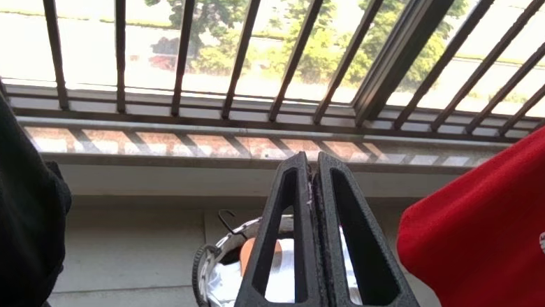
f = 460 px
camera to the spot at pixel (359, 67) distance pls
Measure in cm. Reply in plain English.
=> Around 116.0 cm.
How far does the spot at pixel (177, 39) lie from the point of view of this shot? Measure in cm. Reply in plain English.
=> Close to 97.9 cm.
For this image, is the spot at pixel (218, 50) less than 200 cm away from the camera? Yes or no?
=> Yes.
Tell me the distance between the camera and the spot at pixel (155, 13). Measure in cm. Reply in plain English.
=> The camera is 92.9 cm from the spot at pixel (155, 13).
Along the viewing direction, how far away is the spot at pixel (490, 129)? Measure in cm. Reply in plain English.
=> Estimated at 140.8 cm.
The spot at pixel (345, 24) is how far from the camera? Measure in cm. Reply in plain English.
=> Its depth is about 103.8 cm.
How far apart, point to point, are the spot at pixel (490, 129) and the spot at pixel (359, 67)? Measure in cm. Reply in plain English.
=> Around 53.5 cm, point to point.
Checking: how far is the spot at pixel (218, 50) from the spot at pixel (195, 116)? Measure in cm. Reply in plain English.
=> Somewhere around 19.3 cm.
